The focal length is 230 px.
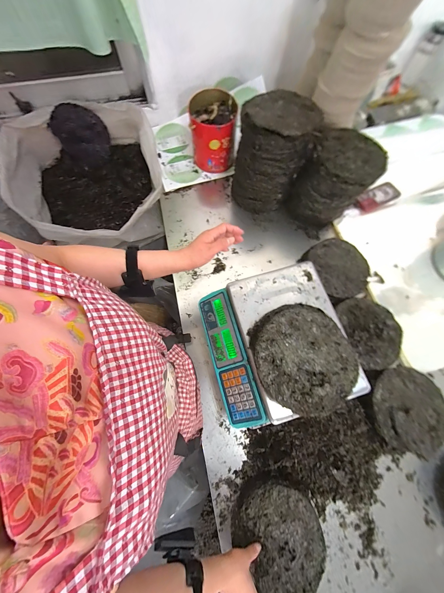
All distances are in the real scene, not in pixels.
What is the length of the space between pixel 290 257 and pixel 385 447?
58.6cm

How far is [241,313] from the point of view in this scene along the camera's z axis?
0.53 m

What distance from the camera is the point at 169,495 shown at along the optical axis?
2.906ft

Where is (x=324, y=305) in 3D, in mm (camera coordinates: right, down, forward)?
(244, 21, 539)

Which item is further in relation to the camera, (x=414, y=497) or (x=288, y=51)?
(x=288, y=51)

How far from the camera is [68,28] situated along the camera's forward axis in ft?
2.11

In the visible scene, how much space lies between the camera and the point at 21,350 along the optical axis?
159 mm

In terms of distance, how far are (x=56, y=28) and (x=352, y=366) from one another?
1.26 m

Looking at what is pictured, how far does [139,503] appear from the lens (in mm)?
190

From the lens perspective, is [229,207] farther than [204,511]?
No

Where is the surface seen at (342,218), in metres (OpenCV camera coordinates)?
(0.422, -0.271, 0.789)

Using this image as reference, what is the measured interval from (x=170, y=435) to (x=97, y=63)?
3.510 ft

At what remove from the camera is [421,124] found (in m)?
0.84

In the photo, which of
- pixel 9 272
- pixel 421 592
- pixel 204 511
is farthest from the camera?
pixel 204 511

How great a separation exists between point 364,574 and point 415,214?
41.57 inches

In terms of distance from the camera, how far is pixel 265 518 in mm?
502

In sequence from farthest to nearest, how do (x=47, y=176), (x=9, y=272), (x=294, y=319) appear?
(x=47, y=176), (x=294, y=319), (x=9, y=272)

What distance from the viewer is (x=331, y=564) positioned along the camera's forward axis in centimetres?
52.1

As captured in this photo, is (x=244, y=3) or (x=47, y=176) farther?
(x=47, y=176)

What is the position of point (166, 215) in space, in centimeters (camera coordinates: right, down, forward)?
(-19.7, -28.9, 80.2)

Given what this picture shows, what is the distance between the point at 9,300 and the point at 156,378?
0.494 ft

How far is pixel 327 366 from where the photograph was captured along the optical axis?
0.44 metres

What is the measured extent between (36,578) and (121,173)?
3.534ft
